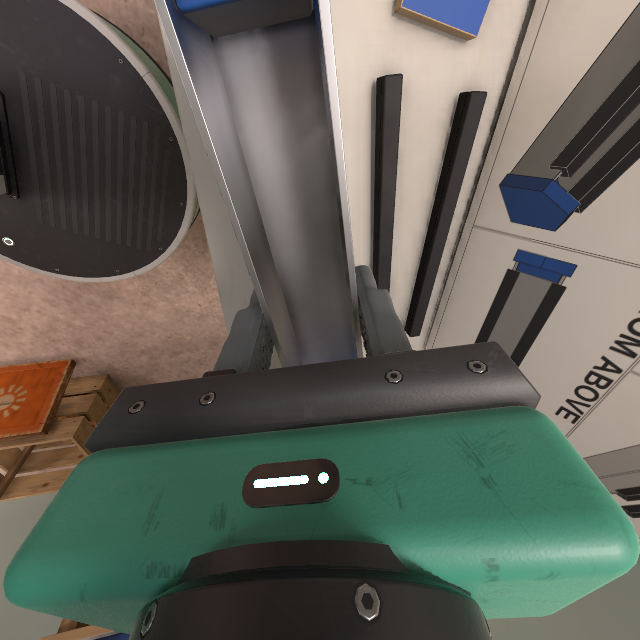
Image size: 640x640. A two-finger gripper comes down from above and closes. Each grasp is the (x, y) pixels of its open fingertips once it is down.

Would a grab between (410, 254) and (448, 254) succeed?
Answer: Yes

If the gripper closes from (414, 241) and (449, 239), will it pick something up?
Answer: Yes

